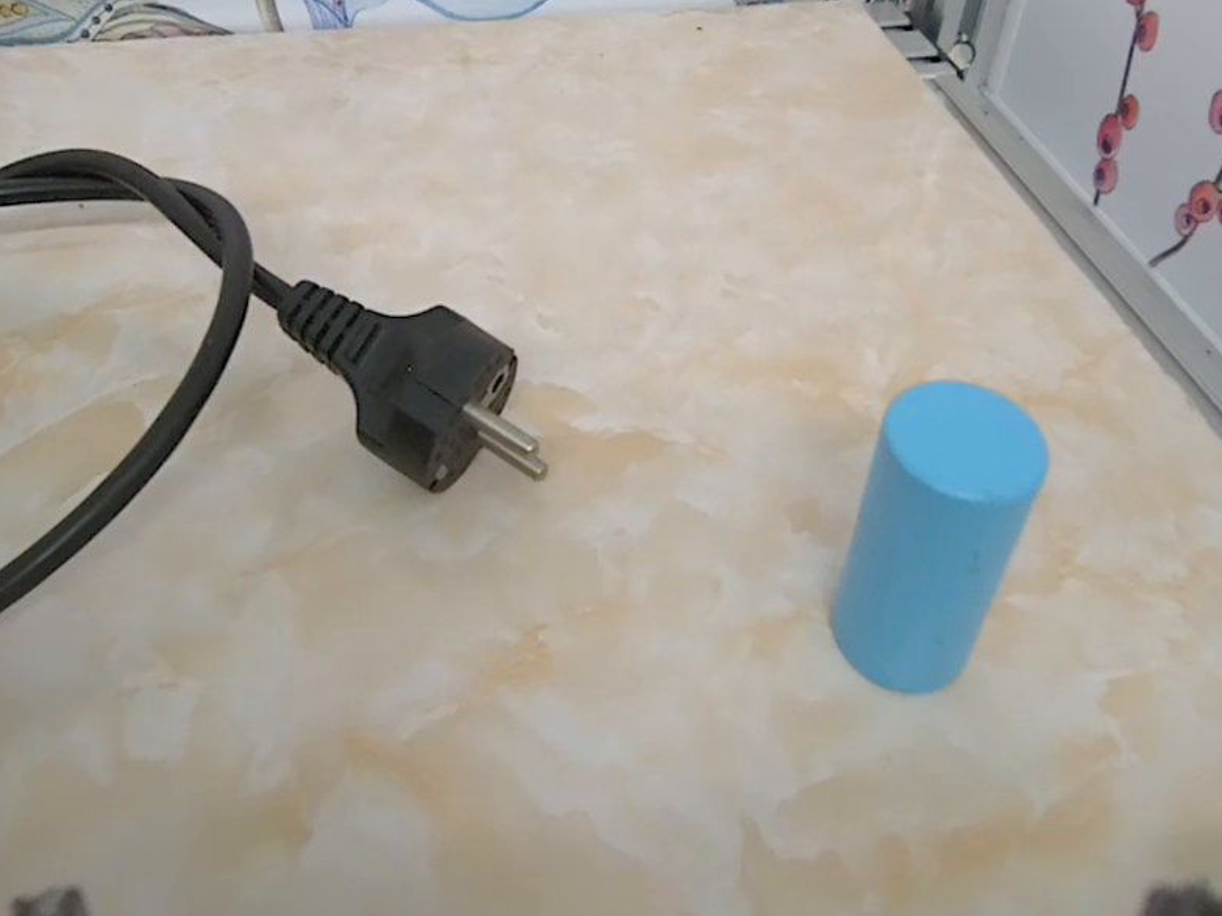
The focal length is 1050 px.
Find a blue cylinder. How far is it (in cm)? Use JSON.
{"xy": [960, 458], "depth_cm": 18.9}
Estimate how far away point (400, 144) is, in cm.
36.5
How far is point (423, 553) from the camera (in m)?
0.240
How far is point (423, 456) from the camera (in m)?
0.235
